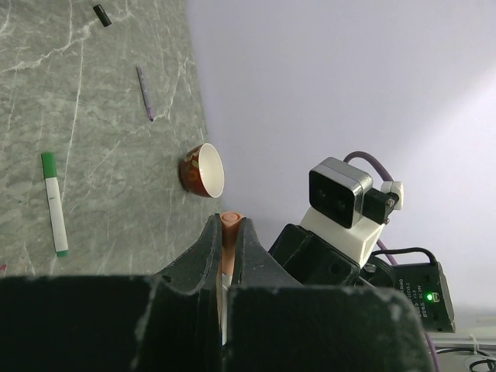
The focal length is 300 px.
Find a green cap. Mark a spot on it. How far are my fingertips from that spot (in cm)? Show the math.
Where the fingertips would meet: pixel (234, 224), depth ≈ 14.9 cm
Green cap: pixel (47, 156), depth ≈ 35.4 cm
Forward = object depth - fingertip depth = 35.4 - 14.9 = 20.5 cm
Right of the fingertips ≈ -22.9 cm
Down from the fingertips ≈ -5.4 cm
Total distance = √(forward² + right² + down²) = √(20.5² + (-22.9)² + (-5.4)²) = 31.2 cm
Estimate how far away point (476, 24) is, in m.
0.644
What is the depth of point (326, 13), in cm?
72.8
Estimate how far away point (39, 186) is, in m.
0.343
